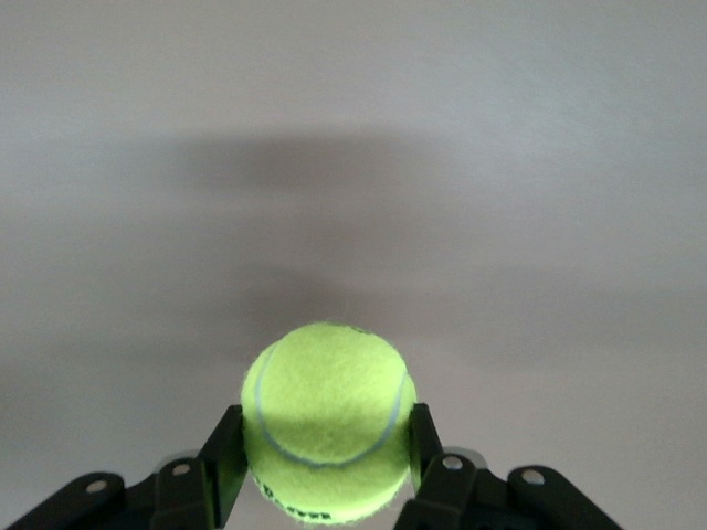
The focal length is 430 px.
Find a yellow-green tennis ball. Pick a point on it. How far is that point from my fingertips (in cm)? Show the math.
Where the fingertips would meet: pixel (327, 422), depth ≈ 16.4 cm
Yellow-green tennis ball: pixel (327, 396), depth ≈ 13.2 cm
Ahead = object depth - fingertip depth = 13.2 - 16.4 = -3.2 cm
Right of the fingertips ≈ 0.2 cm
Down from the fingertips ≈ -2.0 cm
Straight-line distance = sqrt(ahead^2 + right^2 + down^2) = sqrt((-3.2)^2 + 0.2^2 + (-2.0)^2) = 3.8 cm
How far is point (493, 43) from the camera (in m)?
0.230
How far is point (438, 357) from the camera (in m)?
0.282
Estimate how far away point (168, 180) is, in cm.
26.5
